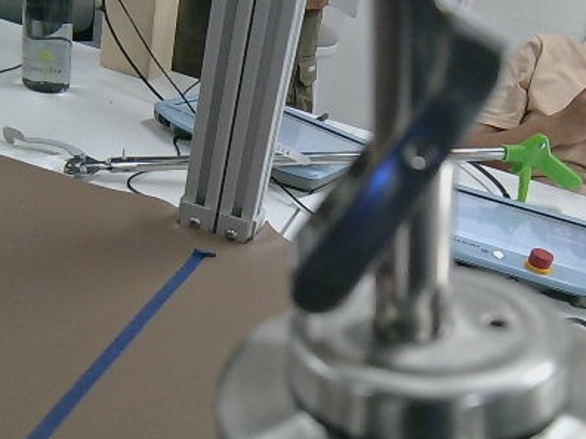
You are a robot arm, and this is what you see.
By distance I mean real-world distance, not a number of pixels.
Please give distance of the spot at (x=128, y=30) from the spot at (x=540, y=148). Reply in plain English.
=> The distance from the spot at (x=128, y=30) to the spot at (x=540, y=148) is 0.718 m.
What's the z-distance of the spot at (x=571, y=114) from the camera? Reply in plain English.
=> The estimated depth of the spot at (x=571, y=114) from the camera is 1.178 m.
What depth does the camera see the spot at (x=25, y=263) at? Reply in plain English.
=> In this image, the depth of the spot at (x=25, y=263) is roughly 0.499 m.
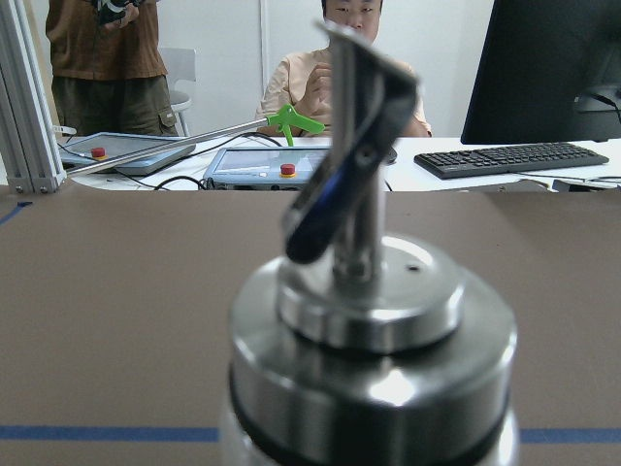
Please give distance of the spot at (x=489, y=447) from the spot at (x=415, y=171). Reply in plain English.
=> The distance from the spot at (x=489, y=447) to the spot at (x=415, y=171) is 0.919 m.
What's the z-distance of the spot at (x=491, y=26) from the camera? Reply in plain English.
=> The estimated depth of the spot at (x=491, y=26) from the camera is 0.624 m.
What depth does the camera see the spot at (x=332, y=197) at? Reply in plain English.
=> In this image, the depth of the spot at (x=332, y=197) is roughly 0.132 m.
